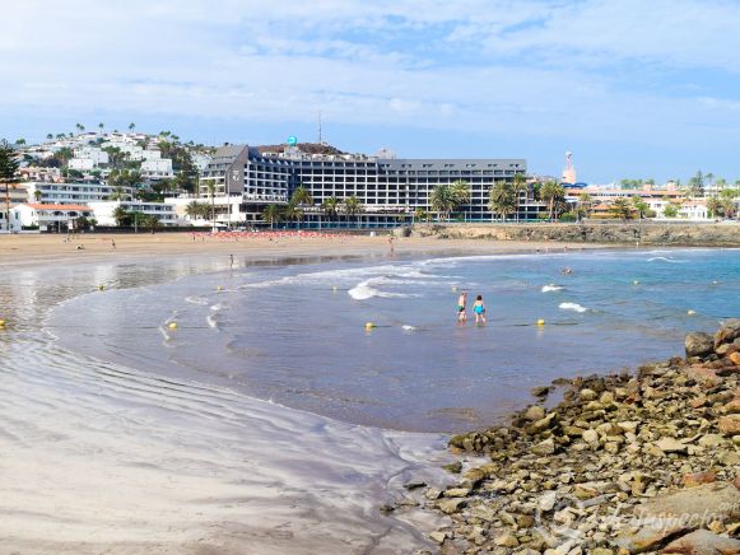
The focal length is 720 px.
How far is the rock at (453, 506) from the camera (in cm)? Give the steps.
Edge pixels: (438, 506), (465, 504)
Real span ≈ 34.8 cm
Apparent span = √((465 − 438)² + (506 − 504)²) = 27 px
Distance from the camera = focal length × real span / apparent span = 720 × 34.8 / 27 = 928.0 cm
